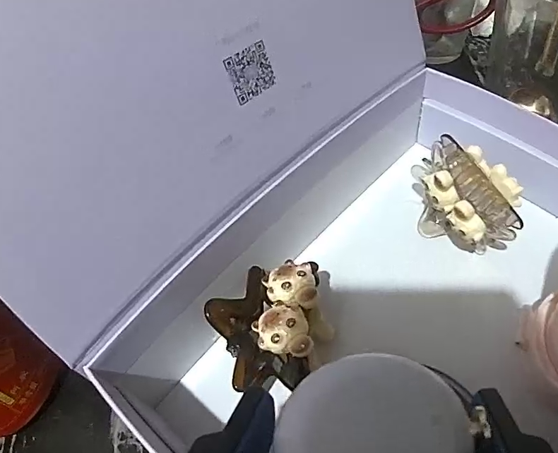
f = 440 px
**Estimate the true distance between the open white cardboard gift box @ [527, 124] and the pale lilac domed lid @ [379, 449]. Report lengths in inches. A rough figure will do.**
7 in or so.

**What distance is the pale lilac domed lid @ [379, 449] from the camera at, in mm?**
Depth: 92 mm.

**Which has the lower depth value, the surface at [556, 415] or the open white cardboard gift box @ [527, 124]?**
The surface at [556, 415], I think.

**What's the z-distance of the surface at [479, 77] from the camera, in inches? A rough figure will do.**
Maybe 13 in.

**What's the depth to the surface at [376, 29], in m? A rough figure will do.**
That's 0.19 m.

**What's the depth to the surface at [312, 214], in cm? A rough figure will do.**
Roughly 21 cm from the viewpoint.

